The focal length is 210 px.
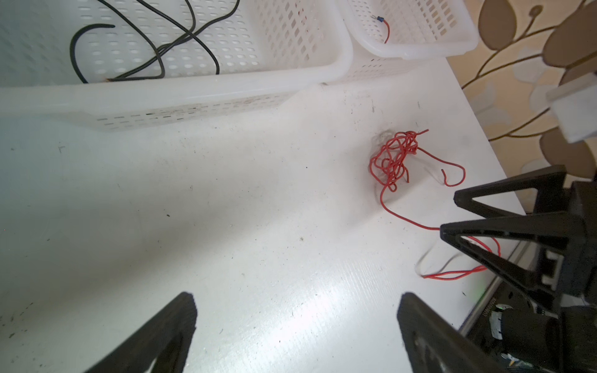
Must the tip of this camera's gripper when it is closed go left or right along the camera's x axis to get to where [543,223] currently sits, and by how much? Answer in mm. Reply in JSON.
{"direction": "right", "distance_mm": 163}

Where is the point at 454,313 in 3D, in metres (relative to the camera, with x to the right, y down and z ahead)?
(0.233, 0.178, 0.309)

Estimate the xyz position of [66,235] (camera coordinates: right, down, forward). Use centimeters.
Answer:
(-19.0, 3.8, 17.0)

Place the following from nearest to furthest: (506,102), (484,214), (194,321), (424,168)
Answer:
(194,321) < (484,214) < (424,168) < (506,102)

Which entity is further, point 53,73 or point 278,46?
point 278,46

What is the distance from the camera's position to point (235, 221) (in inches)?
8.72

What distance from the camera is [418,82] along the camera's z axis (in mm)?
406

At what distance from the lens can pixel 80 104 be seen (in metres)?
0.107

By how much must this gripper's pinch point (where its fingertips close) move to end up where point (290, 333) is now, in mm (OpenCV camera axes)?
(-7, 93, 124)

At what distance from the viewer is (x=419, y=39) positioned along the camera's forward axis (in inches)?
14.04

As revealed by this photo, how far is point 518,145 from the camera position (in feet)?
1.548

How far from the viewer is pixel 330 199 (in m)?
0.272

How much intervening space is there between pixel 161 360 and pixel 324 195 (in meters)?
0.216

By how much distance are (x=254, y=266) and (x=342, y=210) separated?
12.9 centimetres

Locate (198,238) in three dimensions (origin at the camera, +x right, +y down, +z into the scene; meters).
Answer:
(-0.099, 0.048, 0.205)

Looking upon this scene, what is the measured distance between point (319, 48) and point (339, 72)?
0.164 feet

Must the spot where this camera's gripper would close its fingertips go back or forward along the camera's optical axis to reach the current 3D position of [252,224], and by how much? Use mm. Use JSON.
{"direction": "forward", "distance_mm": 134}

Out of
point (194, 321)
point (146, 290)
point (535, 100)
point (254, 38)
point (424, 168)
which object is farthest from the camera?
point (535, 100)

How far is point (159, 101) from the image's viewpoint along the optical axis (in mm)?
122

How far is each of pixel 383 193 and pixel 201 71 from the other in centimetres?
28.1

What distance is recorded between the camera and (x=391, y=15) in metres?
0.378

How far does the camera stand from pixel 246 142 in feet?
0.807

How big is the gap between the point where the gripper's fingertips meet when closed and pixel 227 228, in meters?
0.143

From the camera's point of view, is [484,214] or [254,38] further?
[254,38]

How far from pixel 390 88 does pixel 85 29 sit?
406mm

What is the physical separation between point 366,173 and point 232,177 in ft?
0.618

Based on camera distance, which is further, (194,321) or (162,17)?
(162,17)
